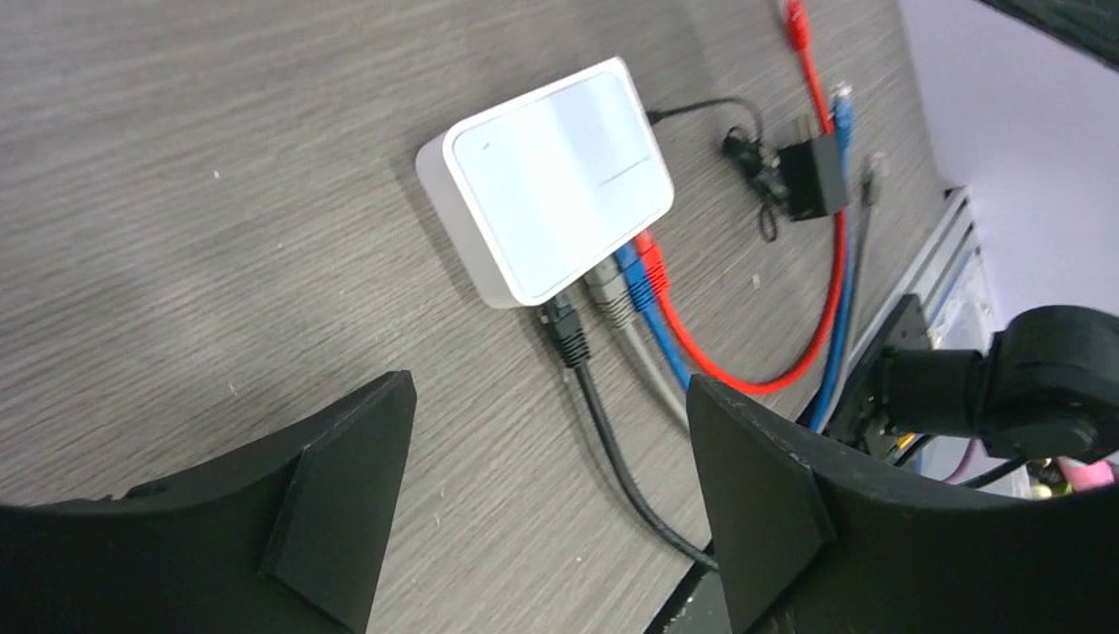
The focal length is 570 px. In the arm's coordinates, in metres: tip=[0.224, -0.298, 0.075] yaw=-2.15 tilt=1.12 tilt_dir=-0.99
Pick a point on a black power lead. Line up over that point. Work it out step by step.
Black power lead: at (557, 313)
Spot straight below the gripper: (425, 385)
Gap right in the picture ≈ 0.049 m
Gap up in the picture ≈ 0.029 m
Picture right, in the arm's axes = (cos(yaw), sin(yaw)) = (cos(-2.15), sin(-2.15)) = (-0.547, -0.837)
Picture up, in the arm's axes = (-sin(yaw), cos(yaw)) = (0.837, -0.547)
Move = gap right × picture right + gap up × picture up = 0.049 × (-0.547, -0.837) + 0.029 × (0.837, -0.547) = (-0.003, -0.057) m
Goal = tip + move = (0.224, -0.298) + (-0.003, -0.057) = (0.221, -0.355) m
Distance to move = √((-0.003)² + (-0.057)²) = 0.057 m
Lined up before the move (within 0.02 m)? 0.057 ≥ 0.02, so no
